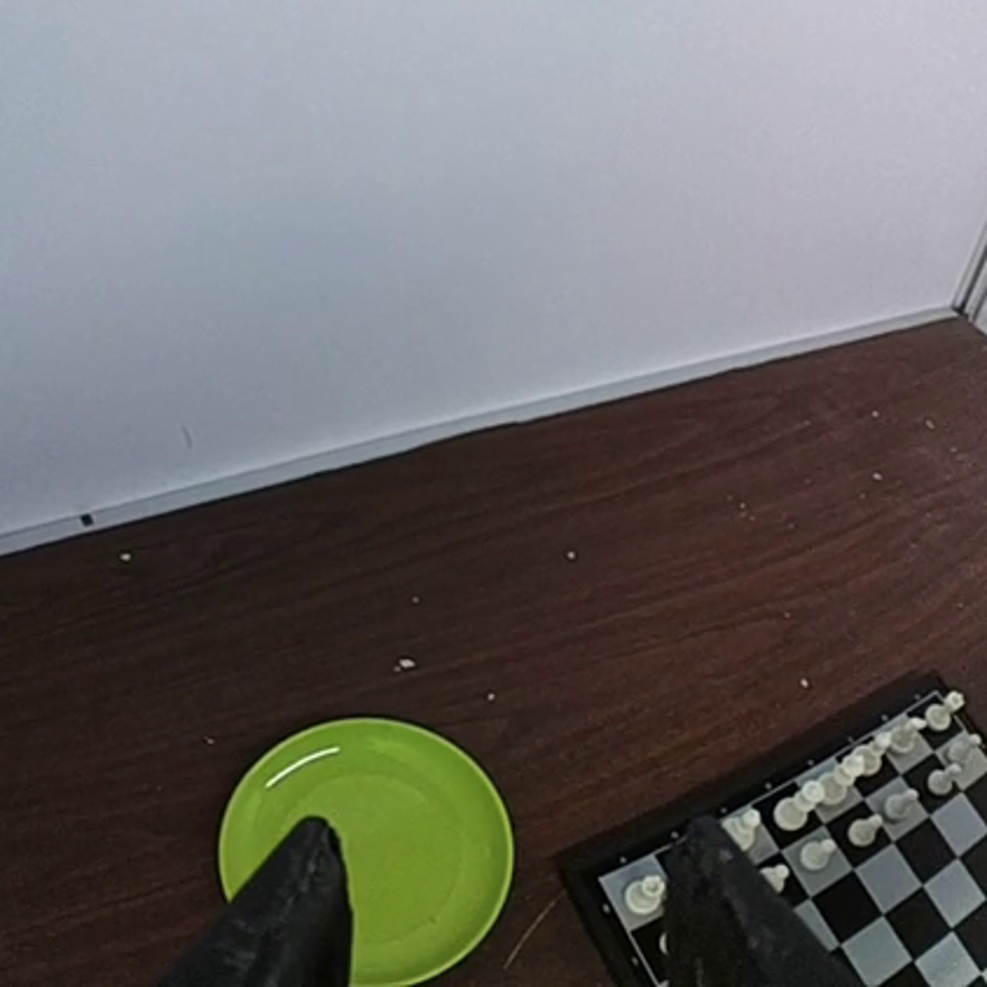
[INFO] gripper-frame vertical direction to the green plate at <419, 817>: Down
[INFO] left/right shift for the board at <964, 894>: Right: 25.8 centimetres
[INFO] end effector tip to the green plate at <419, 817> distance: 32.9 centimetres
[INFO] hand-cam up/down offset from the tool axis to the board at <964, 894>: Down: 28.1 centimetres
